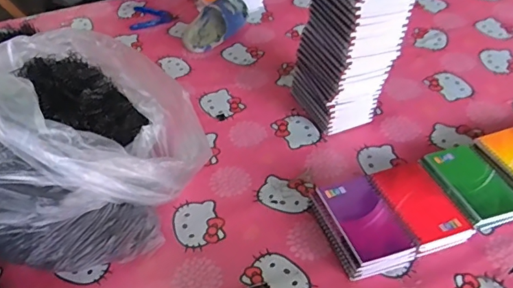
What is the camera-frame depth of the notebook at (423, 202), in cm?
69.0
